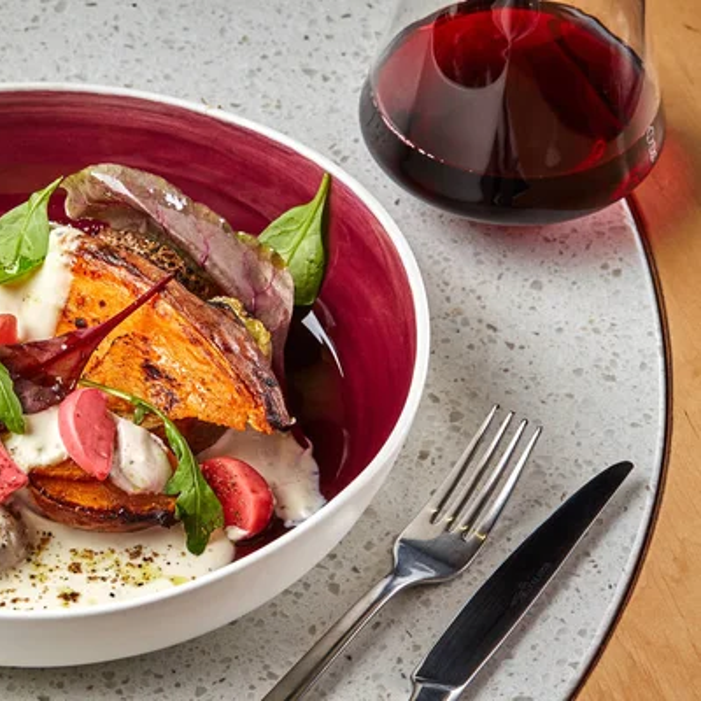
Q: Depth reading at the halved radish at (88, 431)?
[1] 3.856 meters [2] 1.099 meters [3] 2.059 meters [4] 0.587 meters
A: [4]
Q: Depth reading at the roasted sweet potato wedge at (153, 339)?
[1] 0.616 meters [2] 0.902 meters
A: [1]
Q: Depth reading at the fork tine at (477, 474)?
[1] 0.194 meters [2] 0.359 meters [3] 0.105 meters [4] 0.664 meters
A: [4]
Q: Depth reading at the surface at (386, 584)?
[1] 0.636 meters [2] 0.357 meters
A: [1]
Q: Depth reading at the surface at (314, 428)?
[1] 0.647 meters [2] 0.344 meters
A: [1]
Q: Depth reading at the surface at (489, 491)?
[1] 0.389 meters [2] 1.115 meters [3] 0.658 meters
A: [3]
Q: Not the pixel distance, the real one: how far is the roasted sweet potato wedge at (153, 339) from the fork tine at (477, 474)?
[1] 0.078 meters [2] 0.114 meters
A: [2]
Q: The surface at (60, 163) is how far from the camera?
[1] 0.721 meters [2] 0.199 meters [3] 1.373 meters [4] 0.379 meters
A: [1]
